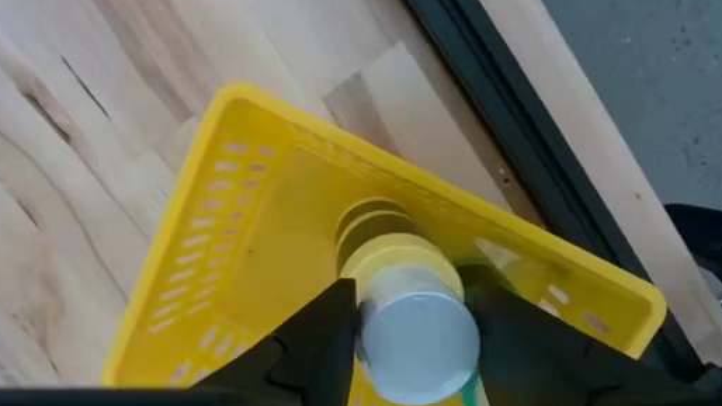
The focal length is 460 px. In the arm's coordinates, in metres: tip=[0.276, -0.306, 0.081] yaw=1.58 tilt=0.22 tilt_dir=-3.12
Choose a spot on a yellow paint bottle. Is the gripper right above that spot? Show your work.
Yellow paint bottle: pixel (408, 322)
Spot straight below the gripper: (416, 298)
Gap right in the image ~ -0.004 m
Gap up in the image ~ 0.001 m
Image right, in the arm's axes = (cos(yaw), sin(yaw)) = (cos(1.58), sin(1.58)) = (-0.009, 1.000)
Image up, in the arm's axes = (-sin(yaw), cos(yaw)) = (-1.000, -0.009)
Move = gap right * image right + gap up * image up = -0.004 * (-0.009, 1.000) + 0.001 * (-1.000, -0.009) = (-0.001, -0.004) m
Goal = tip + move = (0.276, -0.306) + (-0.001, -0.004) = (0.275, -0.310) m
Length of the move = sqrt((-0.001)**2 + (-0.004)**2) = 0.004 m
Lined up (within 0.02 m)? 0.004 < 0.02, so yes
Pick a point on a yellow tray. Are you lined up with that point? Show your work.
Yellow tray: pixel (205, 232)
Spot straight below the gripper: (416, 298)
Gap right in the image ~ -0.070 m
Gap up in the image ~ 0.008 m
Image right, in the arm's axes = (cos(yaw), sin(yaw)) = (cos(1.58), sin(1.58)) = (-0.009, 1.000)
Image up, in the arm's axes = (-sin(yaw), cos(yaw)) = (-1.000, -0.009)
Move = gap right * image right + gap up * image up = -0.070 * (-0.009, 1.000) + 0.008 * (-1.000, -0.009) = (-0.007, -0.070) m
Goal = tip + move = (0.276, -0.306) + (-0.007, -0.070) = (0.269, -0.376) m
Length of the move = sqrt((-0.007)**2 + (-0.070)**2) = 0.070 m
Lined up (within 0.02 m)? 0.070 >= 0.02, so no
